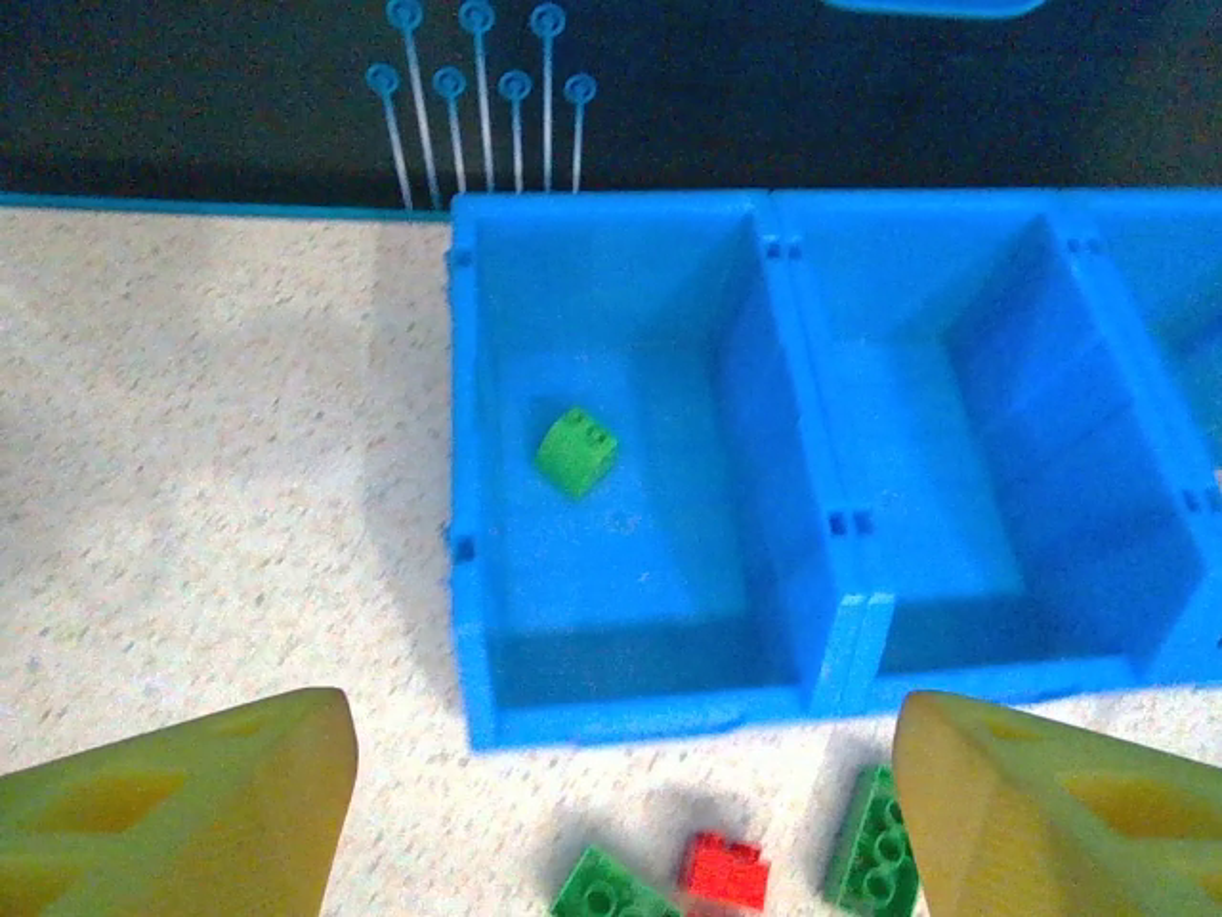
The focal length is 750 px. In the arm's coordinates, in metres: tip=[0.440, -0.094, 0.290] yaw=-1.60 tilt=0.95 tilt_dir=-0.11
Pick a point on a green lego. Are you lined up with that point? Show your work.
Green lego: pixel (575, 457)
Spot straight below the gripper: (554, 809)
Gap right in the image ≈ 0.002 m
Gap up in the image ≈ 0.164 m
Image right, in the arm's axes = (cos(yaw), sin(yaw)) = (cos(-1.60), sin(-1.60)) = (-0.029, -1.000)
Image up, in the arm's axes = (-sin(yaw), cos(yaw)) = (1.000, -0.029)
Move = gap right × image right + gap up × image up = 0.002 × (-0.029, -1.000) + 0.164 × (1.000, -0.029) = (0.164, -0.007) m
New position = tip + move = (0.440, -0.094) + (0.164, -0.007) = (0.604, -0.101) m
Distance to move = √(0.164² + (-0.007)²) = 0.164 m
Lined up (within 0.02 m)? 0.164 ≥ 0.02, so no
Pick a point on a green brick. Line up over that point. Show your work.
Green brick: pixel (600, 889)
Spot straight below the gripper: (554, 809)
Gap right in the image ≈ 0.020 m
Gap up in the image ≈ -0.030 m
Image right, in the arm's axes = (cos(yaw), sin(yaw)) = (cos(-1.60), sin(-1.60)) = (-0.029, -1.000)
Image up, in the arm's axes = (-sin(yaw), cos(yaw)) = (1.000, -0.029)
Move = gap right × image right + gap up × image up = 0.020 × (-0.029, -1.000) + (-0.030) × (1.000, -0.029) = (-0.031, -0.019) m
New position = tip + move = (0.440, -0.094) + (-0.031, -0.019) = (0.409, -0.113) m
Distance to move = √((-0.031)² + (-0.019)²) = 0.036 m
Lined up before the move (within 0.02 m)? 0.036 ≥ 0.02, so no
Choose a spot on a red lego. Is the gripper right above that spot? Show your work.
Red lego: pixel (722, 874)
Spot straight below the gripper: (554, 809)
Gap right in the image ≈ 0.070 m
Gap up in the image ≈ -0.025 m
Image right, in the arm's axes = (cos(yaw), sin(yaw)) = (cos(-1.60), sin(-1.60)) = (-0.029, -1.000)
Image up, in the arm's axes = (-sin(yaw), cos(yaw)) = (1.000, -0.029)
Move = gap right × image right + gap up × image up = 0.070 × (-0.029, -1.000) + (-0.025) × (1.000, -0.029) = (-0.027, -0.069) m
New position = tip + move = (0.440, -0.094) + (-0.027, -0.069) = (0.413, -0.163) m
Distance to move = √((-0.027)² + (-0.069)²) = 0.074 m
Lined up (within 0.02 m)? 0.074 ≥ 0.02, so no
